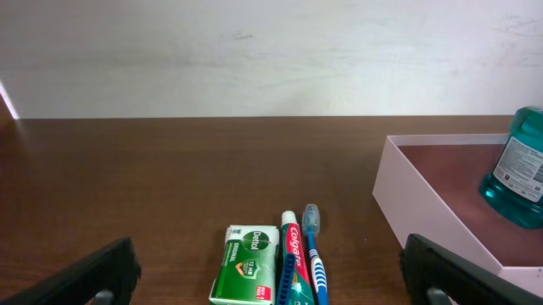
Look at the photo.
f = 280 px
[request] Which side of the fingers is the blue mouthwash bottle on, and how far over? A rough figure will do.
[reply] Right by 29cm.
[request] How far does the TCP still need to travel forward to reach the level of the blue mouthwash bottle? A rough figure will do.
[reply] 21cm.
